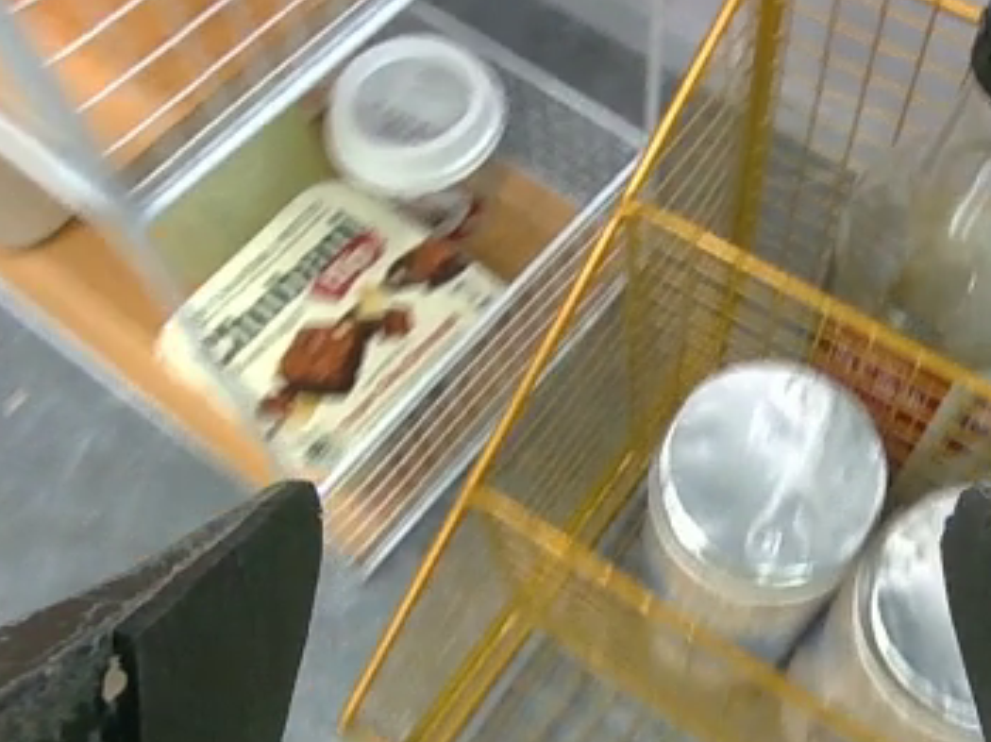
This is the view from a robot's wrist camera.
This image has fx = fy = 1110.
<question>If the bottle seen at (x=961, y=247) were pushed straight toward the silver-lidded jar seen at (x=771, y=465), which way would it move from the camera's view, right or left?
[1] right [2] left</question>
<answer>2</answer>
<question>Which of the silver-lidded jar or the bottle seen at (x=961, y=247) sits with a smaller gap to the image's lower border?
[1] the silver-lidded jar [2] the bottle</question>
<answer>1</answer>
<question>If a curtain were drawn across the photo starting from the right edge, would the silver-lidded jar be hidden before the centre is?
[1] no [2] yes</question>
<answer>2</answer>
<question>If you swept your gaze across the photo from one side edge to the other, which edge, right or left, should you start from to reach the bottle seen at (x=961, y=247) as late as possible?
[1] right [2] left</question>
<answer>2</answer>
